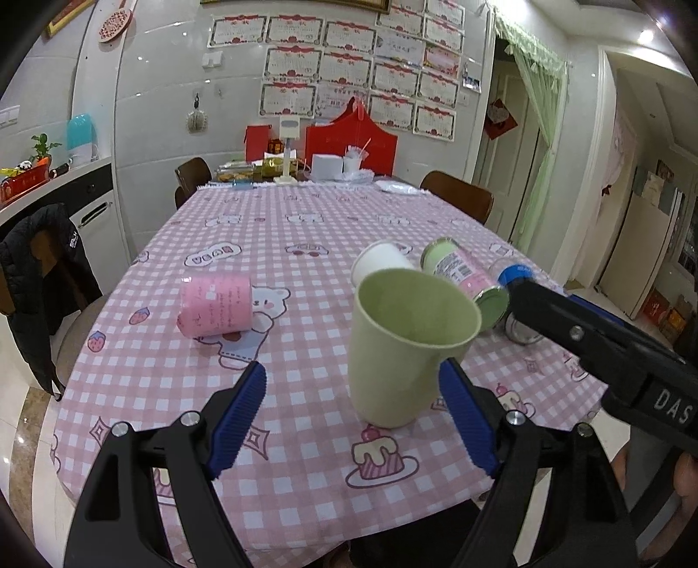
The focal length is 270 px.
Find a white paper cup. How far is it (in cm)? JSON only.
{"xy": [381, 255], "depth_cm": 29.4}
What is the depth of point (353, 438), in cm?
18.0
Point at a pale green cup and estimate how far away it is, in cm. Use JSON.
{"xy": [413, 320], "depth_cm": 20.2}
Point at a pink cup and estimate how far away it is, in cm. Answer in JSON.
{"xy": [217, 302], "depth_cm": 21.8}
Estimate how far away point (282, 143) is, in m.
1.079
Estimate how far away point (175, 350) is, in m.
0.218
